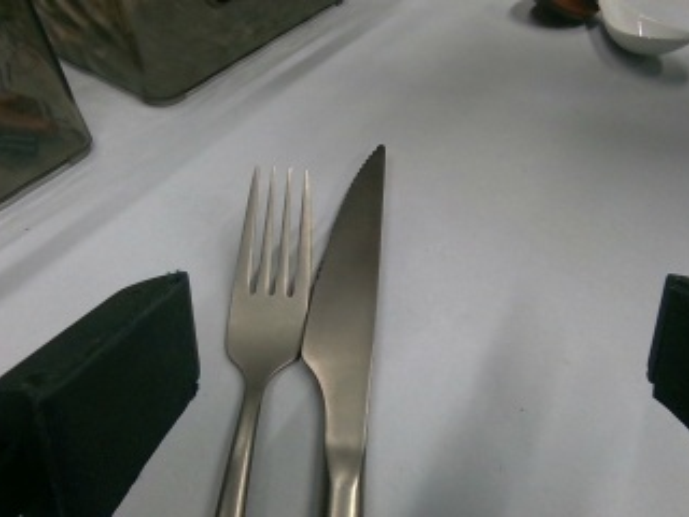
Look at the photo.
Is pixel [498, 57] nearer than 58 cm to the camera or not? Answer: Yes
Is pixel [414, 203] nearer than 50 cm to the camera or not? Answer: Yes
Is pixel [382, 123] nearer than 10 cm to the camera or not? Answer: No
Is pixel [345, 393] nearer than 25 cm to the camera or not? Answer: Yes
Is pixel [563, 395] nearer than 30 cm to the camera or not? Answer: Yes
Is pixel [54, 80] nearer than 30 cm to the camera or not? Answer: Yes
